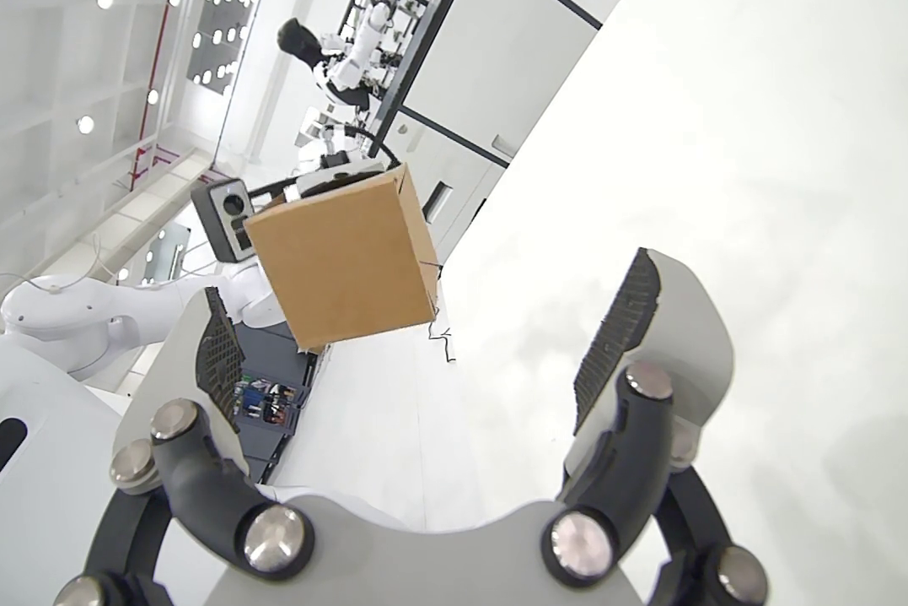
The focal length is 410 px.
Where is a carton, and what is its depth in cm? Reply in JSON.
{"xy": [341, 266], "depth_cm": 20.6}
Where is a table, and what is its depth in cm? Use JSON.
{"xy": [758, 131], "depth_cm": 31.9}
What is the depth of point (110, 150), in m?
5.737
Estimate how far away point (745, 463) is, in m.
0.244
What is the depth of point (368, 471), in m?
2.610
